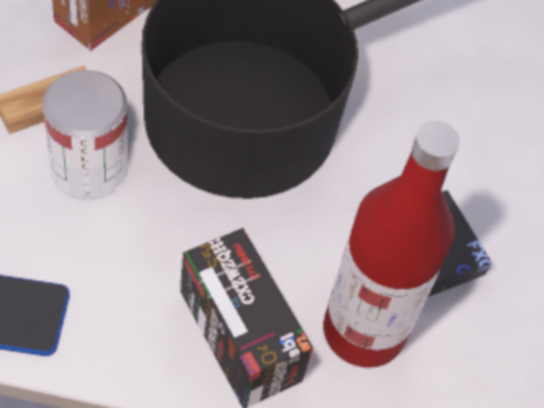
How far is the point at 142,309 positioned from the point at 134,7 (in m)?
0.34

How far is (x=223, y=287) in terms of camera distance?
3.162 feet

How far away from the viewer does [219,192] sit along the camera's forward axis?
3.581 feet

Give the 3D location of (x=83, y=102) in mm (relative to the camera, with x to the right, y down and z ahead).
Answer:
(-165, -89, 1004)

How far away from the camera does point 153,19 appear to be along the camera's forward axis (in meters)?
1.07

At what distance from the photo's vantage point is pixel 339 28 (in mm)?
1099

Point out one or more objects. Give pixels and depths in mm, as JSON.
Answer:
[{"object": "bottle", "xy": [393, 254], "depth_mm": 858}]

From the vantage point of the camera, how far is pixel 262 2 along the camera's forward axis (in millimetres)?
1143

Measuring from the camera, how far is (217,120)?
113.8 centimetres

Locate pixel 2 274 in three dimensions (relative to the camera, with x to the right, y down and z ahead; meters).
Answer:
(-0.239, 0.063, 1.024)

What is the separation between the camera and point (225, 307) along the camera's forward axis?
0.95m

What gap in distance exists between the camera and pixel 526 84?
3.958 feet
